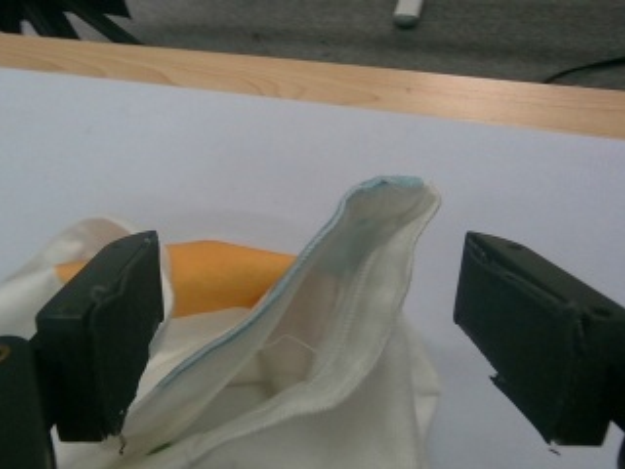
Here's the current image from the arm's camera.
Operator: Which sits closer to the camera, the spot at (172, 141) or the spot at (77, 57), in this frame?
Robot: The spot at (172, 141)
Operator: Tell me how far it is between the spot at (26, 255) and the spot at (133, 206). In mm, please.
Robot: 74 mm
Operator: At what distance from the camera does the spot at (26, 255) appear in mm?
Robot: 252 mm
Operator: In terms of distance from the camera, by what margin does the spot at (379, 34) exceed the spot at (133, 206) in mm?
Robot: 998 mm
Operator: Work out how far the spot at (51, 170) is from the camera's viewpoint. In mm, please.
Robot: 284 mm
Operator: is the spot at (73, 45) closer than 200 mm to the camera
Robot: No
